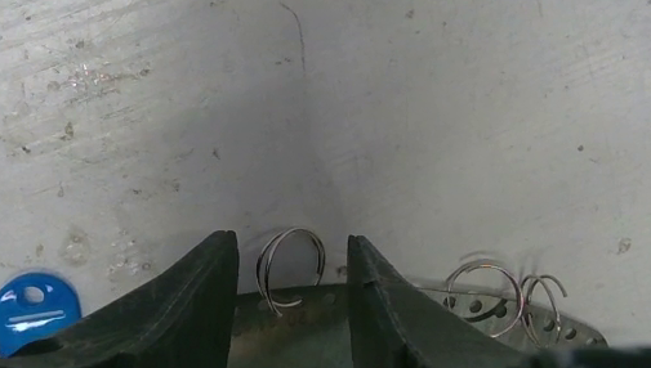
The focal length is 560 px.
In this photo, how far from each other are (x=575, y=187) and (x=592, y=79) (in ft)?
0.109

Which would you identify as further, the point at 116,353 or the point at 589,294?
the point at 589,294

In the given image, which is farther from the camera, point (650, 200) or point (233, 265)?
point (650, 200)

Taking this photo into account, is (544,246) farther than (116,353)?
Yes

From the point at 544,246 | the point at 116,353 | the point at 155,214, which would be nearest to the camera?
the point at 116,353

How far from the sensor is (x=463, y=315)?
0.593ft

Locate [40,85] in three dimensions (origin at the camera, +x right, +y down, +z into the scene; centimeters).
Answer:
(-7.2, -2.5, 13.9)

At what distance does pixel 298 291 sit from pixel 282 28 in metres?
0.076

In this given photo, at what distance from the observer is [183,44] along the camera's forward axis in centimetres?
14.3

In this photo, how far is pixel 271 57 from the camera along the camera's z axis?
5.81 inches

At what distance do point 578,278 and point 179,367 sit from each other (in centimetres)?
14.6

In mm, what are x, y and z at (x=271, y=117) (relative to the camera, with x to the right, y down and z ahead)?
(-15, -18, 152)

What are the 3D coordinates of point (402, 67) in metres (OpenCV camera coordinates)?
(0.021, -0.032, 0.155)

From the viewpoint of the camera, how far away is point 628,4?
16.3 cm

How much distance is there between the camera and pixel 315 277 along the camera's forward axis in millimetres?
167

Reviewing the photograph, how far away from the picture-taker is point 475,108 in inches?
6.39

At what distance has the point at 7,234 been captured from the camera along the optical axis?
147mm

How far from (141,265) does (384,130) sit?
0.258 ft

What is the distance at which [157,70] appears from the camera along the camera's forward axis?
143 mm

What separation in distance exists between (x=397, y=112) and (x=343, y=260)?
0.047 metres

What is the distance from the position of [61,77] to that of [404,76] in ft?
0.297

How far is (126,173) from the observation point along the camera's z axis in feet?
0.488

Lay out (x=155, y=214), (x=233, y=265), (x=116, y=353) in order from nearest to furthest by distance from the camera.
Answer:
(x=116, y=353) < (x=233, y=265) < (x=155, y=214)
